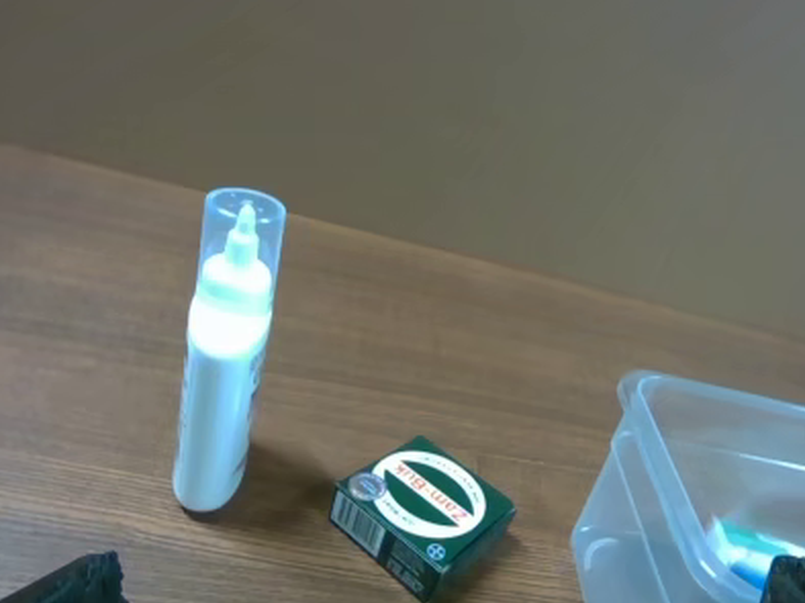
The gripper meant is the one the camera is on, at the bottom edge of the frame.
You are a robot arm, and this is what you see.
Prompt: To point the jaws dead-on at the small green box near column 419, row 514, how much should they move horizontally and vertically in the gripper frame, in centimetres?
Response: 1.2 centimeters left; 12.2 centimeters down.

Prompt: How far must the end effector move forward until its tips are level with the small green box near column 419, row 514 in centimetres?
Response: 16.5 centimeters.

